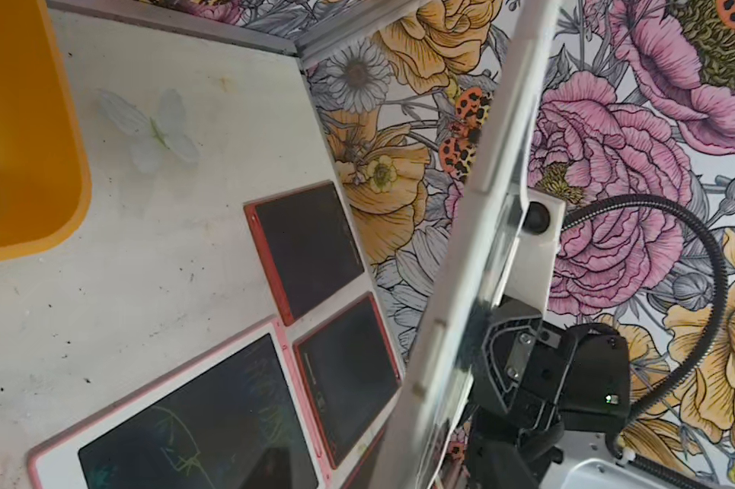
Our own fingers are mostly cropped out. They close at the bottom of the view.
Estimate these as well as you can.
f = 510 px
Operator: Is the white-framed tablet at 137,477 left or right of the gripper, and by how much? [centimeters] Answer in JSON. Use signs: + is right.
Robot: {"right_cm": -19.8}
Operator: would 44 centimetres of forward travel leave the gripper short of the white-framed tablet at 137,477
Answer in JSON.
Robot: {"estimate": false}
